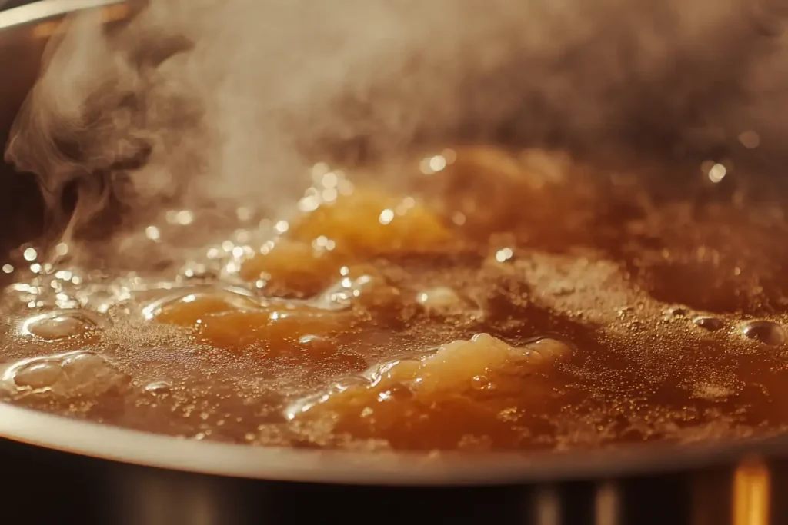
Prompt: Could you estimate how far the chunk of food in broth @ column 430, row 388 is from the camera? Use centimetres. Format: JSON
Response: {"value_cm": 33.1}

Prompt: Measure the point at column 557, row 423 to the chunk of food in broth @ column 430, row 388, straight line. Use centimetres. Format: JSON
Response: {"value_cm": 3.5}

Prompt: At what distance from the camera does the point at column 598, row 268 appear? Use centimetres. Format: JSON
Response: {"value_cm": 42.1}

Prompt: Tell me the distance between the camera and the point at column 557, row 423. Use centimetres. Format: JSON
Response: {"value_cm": 31.7}

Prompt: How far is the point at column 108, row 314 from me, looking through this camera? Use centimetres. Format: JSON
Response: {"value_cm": 37.9}

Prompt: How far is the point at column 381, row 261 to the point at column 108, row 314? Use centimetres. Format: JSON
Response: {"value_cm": 9.6}

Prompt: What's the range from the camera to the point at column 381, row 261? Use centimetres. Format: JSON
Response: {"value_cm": 42.7}

